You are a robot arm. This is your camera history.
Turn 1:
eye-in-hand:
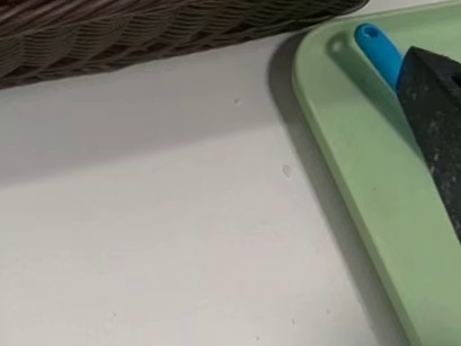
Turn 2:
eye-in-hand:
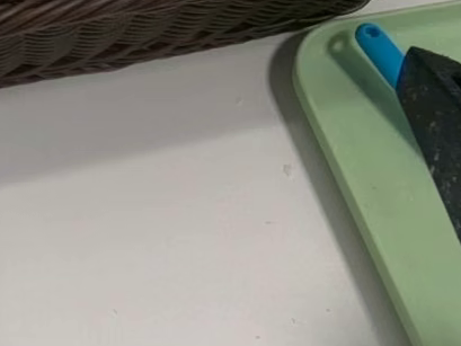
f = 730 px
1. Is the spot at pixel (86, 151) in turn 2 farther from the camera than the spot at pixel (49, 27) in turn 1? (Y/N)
Y.
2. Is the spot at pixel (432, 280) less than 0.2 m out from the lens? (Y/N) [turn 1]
N.
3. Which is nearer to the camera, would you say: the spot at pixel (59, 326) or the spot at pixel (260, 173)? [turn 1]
The spot at pixel (59, 326).
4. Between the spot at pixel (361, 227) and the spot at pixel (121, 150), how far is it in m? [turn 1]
0.106 m.
